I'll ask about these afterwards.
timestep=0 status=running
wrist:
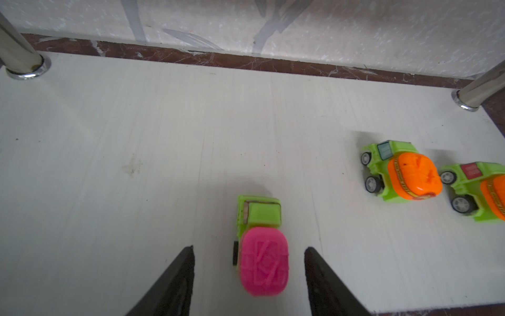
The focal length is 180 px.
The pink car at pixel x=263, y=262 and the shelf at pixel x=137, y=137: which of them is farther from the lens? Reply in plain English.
The shelf is deeper.
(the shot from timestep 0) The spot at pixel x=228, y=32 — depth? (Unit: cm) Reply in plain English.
30.4 cm from the camera.
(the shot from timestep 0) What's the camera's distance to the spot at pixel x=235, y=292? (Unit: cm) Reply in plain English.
I'd say 10.8 cm.
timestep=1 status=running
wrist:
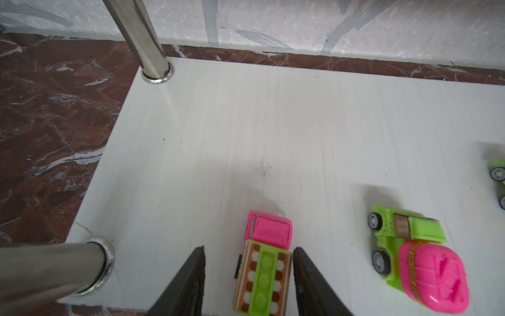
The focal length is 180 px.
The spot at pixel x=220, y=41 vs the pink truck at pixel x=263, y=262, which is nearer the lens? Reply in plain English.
The nearer one is the pink truck at pixel x=263, y=262.
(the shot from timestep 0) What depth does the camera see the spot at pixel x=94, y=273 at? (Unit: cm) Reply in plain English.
Depth: 10.3 cm.
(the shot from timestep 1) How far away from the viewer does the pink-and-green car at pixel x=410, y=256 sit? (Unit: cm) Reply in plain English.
Maybe 9.8 cm.
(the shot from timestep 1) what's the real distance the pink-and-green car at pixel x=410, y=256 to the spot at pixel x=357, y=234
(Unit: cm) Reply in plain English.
3.1 cm
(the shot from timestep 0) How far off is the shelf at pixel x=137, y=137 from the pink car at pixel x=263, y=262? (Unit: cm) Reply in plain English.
Estimated: 12.9 cm.
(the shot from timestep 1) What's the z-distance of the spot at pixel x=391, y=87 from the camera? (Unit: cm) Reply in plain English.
Roughly 18.0 cm.
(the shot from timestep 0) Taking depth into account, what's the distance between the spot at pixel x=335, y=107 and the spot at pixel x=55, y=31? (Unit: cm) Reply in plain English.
Approximately 42.6 cm.
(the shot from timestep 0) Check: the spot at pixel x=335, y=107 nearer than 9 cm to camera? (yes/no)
no
